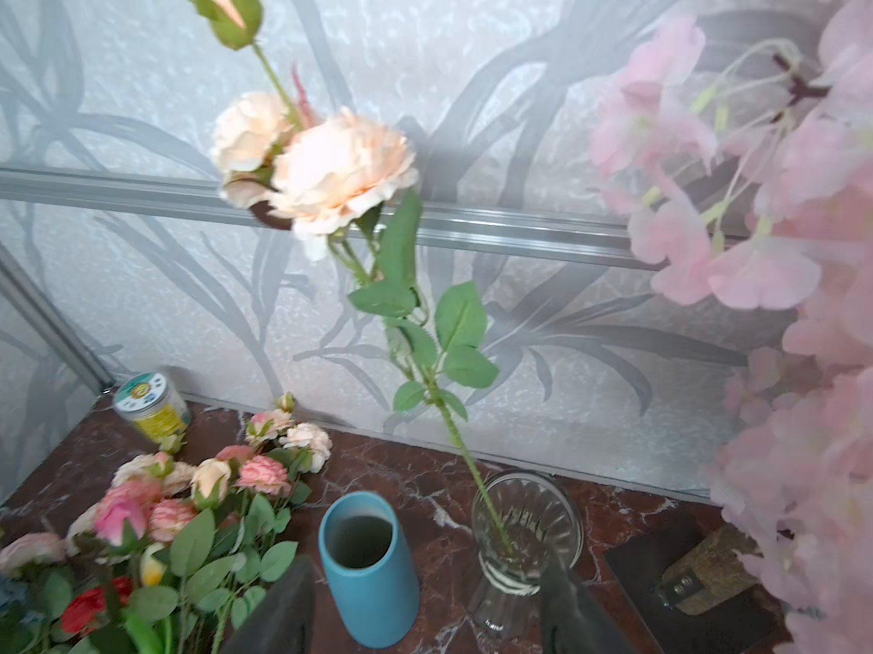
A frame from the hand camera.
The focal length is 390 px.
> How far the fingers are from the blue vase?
~33.9 centimetres
